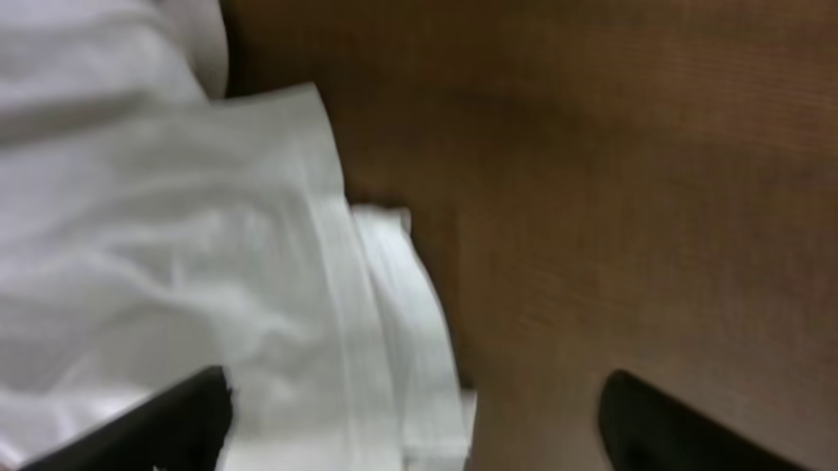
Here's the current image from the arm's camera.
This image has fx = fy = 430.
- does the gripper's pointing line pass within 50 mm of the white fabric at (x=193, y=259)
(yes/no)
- No.
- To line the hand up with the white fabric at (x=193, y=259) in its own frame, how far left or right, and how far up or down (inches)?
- 4.1 in to the left and 0.9 in down.
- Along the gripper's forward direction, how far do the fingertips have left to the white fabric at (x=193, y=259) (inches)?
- Roughly 4.1 in.
